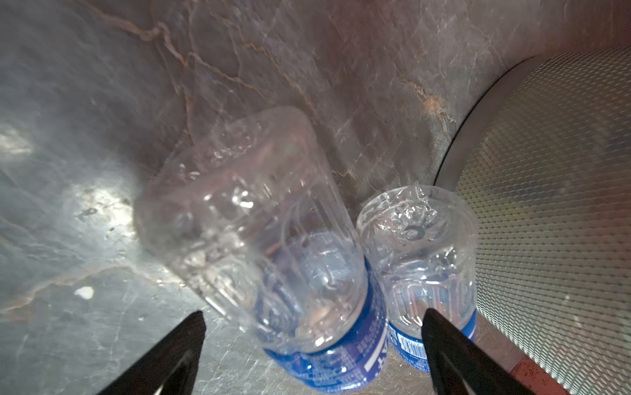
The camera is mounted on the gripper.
(1) side-to-side offset of the blue label at (336, 369) from fingertips
A rough figure will do.
Solution: 11 millimetres to the right.
(2) Give the depth of the blue label at (336, 369) relative to the camera. A rough figure will do.
Solution: 93 millimetres.
